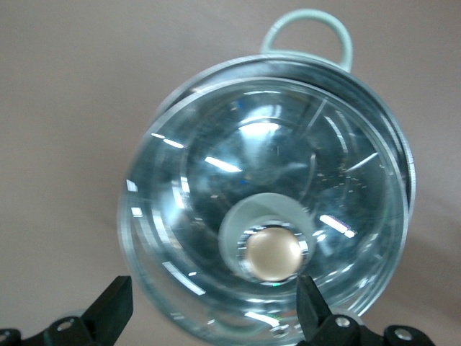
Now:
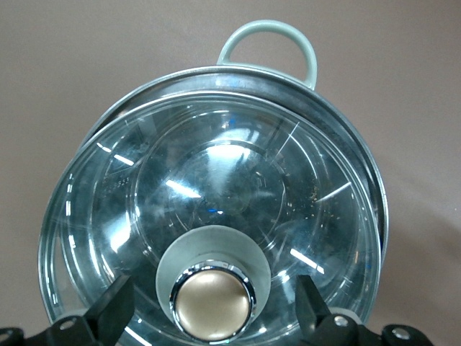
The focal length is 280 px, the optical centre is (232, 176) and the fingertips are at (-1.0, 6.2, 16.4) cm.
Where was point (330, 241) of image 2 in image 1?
[358, 207]
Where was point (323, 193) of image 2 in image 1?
[351, 163]
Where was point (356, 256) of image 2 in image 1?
[383, 220]
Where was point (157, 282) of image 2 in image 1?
[225, 241]
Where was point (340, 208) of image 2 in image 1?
[367, 177]
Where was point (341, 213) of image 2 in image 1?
[368, 181]
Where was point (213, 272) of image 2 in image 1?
[272, 229]
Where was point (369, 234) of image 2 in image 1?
[396, 200]
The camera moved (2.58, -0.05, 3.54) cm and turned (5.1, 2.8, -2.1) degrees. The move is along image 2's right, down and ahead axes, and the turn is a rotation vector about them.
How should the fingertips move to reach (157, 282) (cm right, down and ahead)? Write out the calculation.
Same point in image 1: (225, 241)
Lens distortion: small
With the camera's turn undone = (225, 241) rotated by (-5.1, -2.8, 2.1) degrees = (208, 268)
Parallax in x = 208 - 157 = 51 px
Pixels from centre = 208 - 232 = -24 px
Depth = (focal length * move right - pixels from centre * move ahead) / parallax = (280 * 2.58 - (-24) * 3.54) / 51 = (722.4 - (-84.96)) / 51 = 807.36 / 51 = 15.8 cm
Right of the camera = (x - centre x) * depth / focal length = (157 - 232) * 15.8 / 280 = -4.2 cm
Down from the camera = (y - centre y) * depth / focal length = (282 - 176) * 15.8 / 280 = 6.0 cm
Offset = (right, down, depth) - fingertips = (-4.2, 6.0, 15.8) - (-1.0, 6.2, 16.4) = (-3.2, -0.2, -0.6) cm
Would closing now pinch that exact spot? maybe
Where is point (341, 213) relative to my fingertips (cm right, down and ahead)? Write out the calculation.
Same point in image 1: (368, 181)
Lens distortion: small, but there's too little parallax to triangulate reliably
Estimated depth ~ 16.8 cm
Right of the camera = (x - centre x) * depth / focal length = (341 - 232) * 16.8 / 280 = 6.5 cm
Down from the camera = (y - centre y) * depth / focal length = (213 - 176) * 16.8 / 280 = 2.2 cm
Offset = (right, down, depth) - fingertips = (6.5, 2.2, 16.8) - (-1.0, 6.2, 16.4) = (7.5, -4.0, 0.4) cm
Would closing now pinch that exact spot? no
